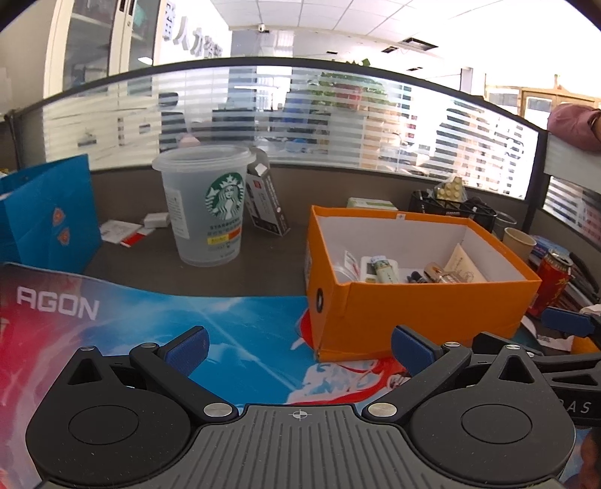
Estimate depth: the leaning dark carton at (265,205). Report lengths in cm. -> 49.1 centimeters
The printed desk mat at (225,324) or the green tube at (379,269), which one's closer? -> The printed desk mat
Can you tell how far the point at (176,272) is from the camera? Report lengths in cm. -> 41.2 centimeters
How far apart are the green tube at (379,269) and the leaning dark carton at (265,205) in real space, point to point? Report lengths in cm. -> 23.5 centimeters
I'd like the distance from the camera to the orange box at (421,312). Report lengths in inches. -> 10.1 inches
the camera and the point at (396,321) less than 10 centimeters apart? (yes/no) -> No
